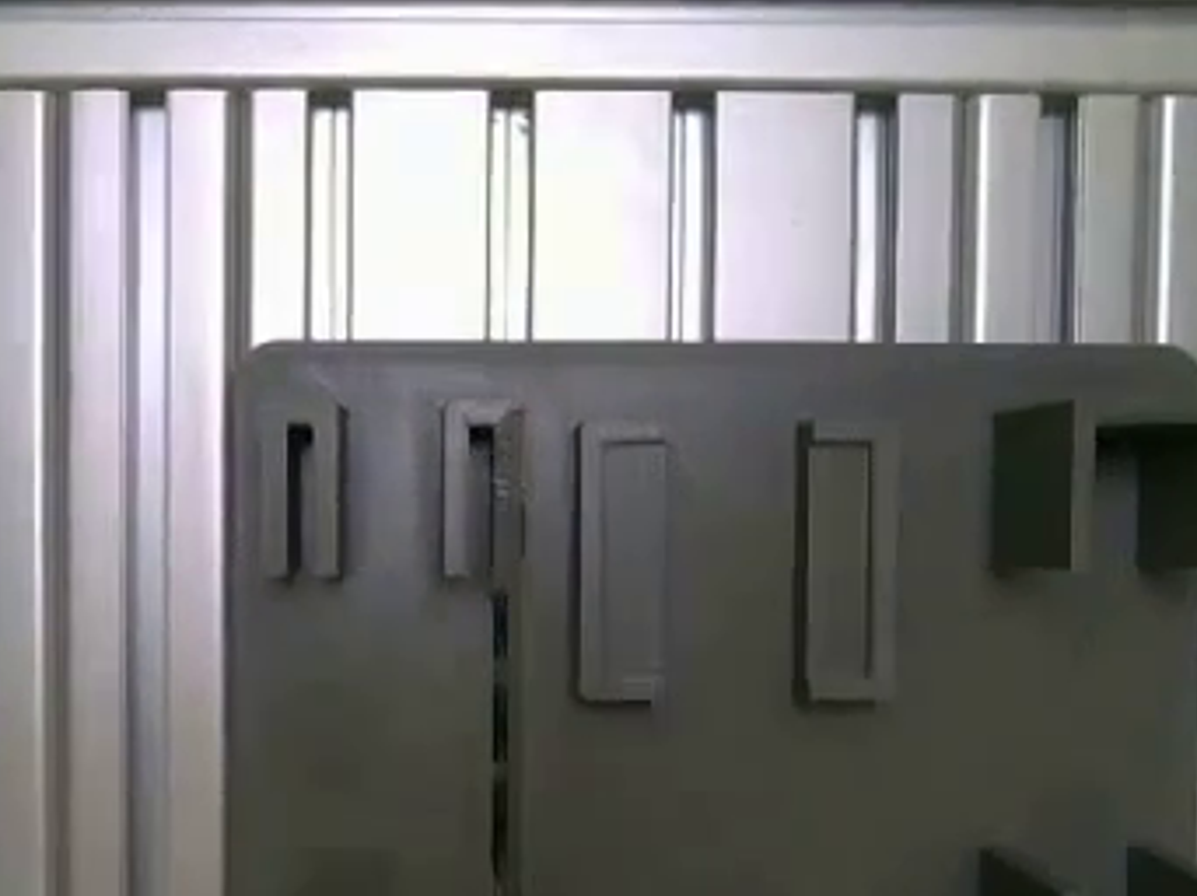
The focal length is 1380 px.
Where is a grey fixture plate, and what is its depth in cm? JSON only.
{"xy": [792, 698], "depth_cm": 29.4}
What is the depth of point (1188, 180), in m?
0.297
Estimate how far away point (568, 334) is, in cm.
30.0
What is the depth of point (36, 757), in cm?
30.3
